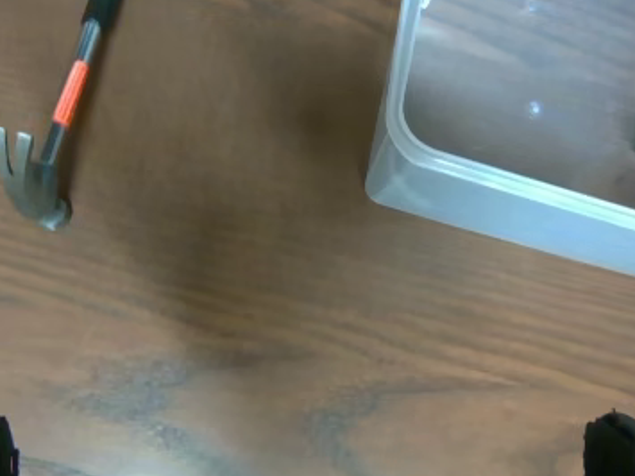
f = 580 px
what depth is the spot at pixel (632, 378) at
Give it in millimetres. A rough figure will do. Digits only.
309
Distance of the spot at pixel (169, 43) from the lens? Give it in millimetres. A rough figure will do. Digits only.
314
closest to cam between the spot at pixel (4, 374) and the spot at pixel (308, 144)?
spot at pixel (4, 374)
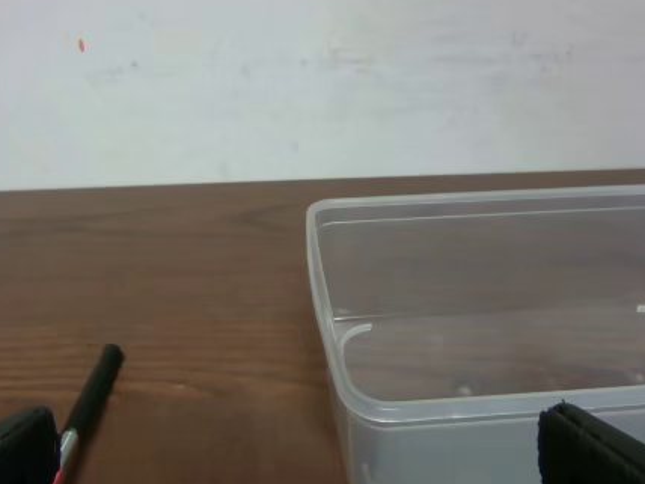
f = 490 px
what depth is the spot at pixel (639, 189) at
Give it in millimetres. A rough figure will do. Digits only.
356
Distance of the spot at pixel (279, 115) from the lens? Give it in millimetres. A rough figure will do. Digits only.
578
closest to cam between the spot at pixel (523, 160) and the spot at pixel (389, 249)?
spot at pixel (389, 249)
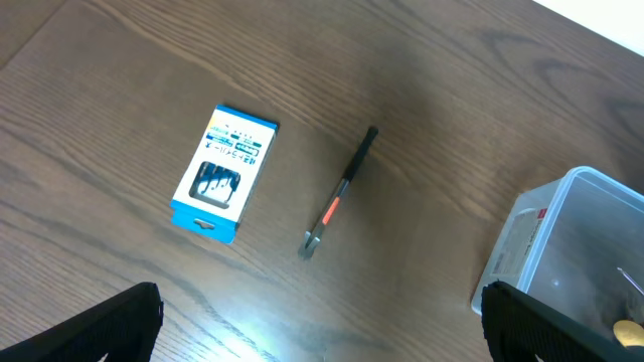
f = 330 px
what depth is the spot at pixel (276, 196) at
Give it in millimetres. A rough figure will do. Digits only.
396
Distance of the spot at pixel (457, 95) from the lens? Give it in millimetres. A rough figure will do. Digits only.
445
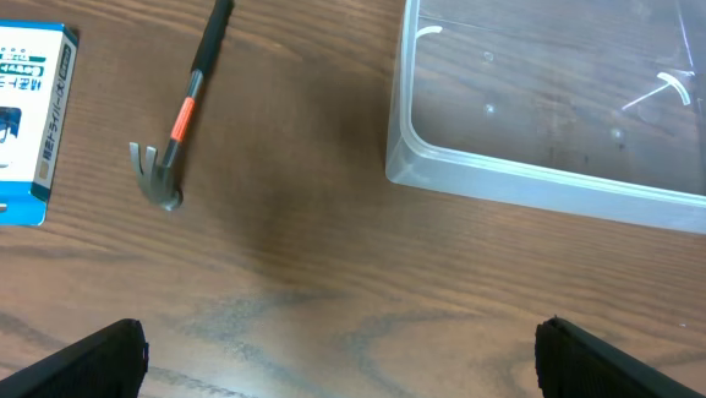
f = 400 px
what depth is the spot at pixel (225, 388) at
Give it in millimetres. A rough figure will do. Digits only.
265
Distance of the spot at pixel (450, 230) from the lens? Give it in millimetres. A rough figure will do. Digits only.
315
